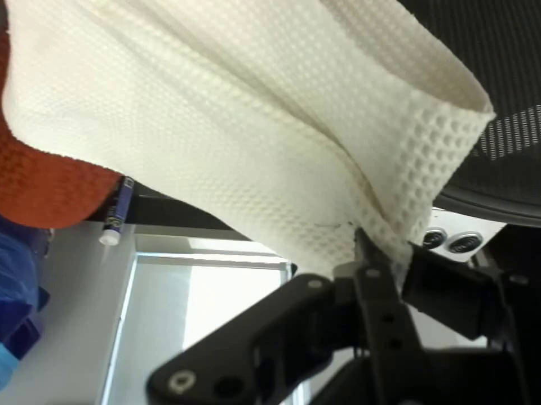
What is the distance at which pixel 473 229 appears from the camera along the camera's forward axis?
126.8 centimetres

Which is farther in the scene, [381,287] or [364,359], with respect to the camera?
[381,287]

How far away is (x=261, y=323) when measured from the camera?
103 millimetres

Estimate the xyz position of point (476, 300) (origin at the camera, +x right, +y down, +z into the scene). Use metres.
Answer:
(0.052, 0.025, 0.100)

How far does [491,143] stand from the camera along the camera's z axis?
411mm

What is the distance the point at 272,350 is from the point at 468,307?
4.9 cm

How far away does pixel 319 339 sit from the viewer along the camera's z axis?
4.73 inches

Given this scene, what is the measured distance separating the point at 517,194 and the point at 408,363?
39.4cm

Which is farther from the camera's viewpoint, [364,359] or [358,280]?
[358,280]

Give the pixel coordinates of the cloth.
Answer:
(215, 134)

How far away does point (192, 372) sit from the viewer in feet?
0.287

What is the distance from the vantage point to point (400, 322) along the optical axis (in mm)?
93

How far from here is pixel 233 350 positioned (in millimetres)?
93

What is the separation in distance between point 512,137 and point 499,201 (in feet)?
0.251

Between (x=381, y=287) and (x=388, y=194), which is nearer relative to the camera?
(x=381, y=287)

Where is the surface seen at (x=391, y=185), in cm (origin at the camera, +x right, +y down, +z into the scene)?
(4.8, -0.7, 16.0)

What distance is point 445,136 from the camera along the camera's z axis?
0.463 feet

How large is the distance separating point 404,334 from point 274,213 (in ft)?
0.395
